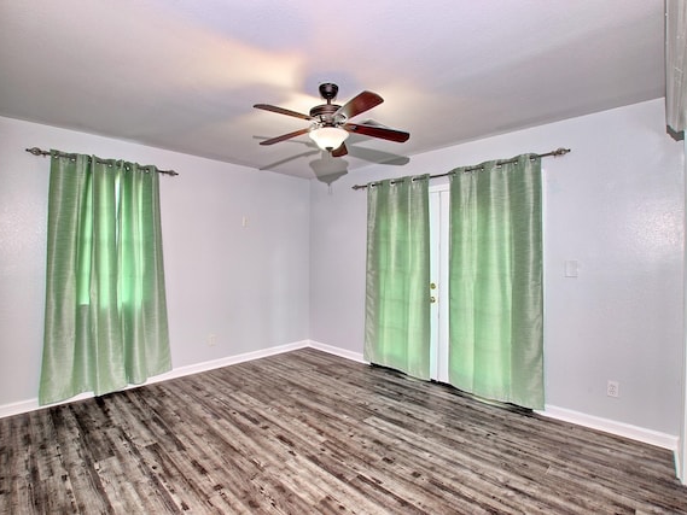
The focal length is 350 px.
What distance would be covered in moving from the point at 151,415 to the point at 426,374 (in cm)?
272

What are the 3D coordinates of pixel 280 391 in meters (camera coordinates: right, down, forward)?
(-0.65, 1.37, 3.57)

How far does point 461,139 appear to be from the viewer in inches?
138

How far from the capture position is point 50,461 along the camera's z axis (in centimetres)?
232

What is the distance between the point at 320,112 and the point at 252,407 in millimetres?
2583

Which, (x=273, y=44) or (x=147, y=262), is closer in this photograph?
(x=273, y=44)

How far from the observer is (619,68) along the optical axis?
2.18m

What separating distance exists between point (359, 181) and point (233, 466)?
11.4 ft

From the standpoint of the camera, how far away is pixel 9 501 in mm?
1943

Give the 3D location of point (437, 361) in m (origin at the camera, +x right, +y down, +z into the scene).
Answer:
(1.04, 1.15, 3.89)

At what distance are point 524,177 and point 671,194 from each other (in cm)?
99

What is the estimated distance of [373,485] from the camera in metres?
2.14

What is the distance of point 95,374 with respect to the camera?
3274mm

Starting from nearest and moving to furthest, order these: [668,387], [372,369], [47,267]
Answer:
[668,387]
[47,267]
[372,369]

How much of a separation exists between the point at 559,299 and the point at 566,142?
1.34m

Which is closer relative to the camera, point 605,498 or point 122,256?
point 605,498

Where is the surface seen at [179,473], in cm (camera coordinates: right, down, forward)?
(-105, 138, 222)

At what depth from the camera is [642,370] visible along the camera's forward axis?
8.81ft

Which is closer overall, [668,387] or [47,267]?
[668,387]

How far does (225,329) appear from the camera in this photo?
4377 mm

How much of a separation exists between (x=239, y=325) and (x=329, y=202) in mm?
2096

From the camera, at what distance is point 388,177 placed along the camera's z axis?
4.34 meters

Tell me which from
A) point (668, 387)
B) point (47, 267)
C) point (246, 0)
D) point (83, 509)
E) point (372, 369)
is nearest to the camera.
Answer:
point (246, 0)
